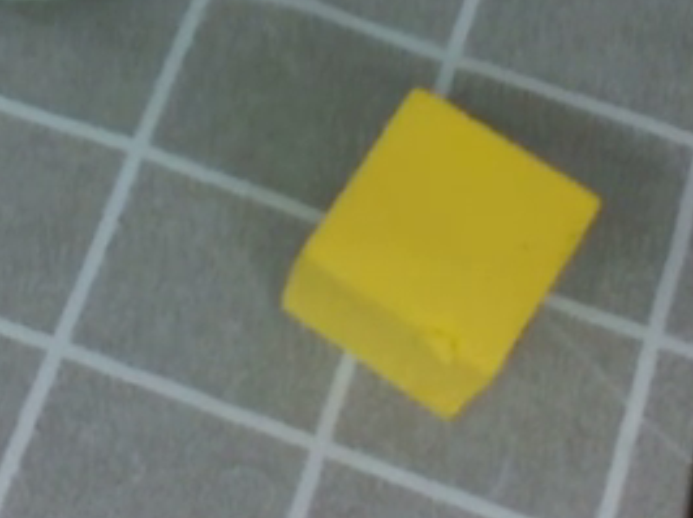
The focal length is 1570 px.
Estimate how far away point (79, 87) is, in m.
0.294
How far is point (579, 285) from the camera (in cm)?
28.3
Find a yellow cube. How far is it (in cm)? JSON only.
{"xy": [441, 248], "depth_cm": 24.7}
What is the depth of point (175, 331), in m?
0.277
